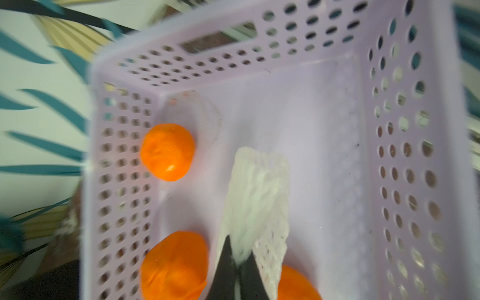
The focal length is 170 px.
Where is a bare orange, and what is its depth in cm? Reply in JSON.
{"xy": [167, 152], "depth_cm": 17.6}
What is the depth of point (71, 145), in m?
0.284
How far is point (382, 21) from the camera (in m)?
0.116
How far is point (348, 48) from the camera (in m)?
0.153
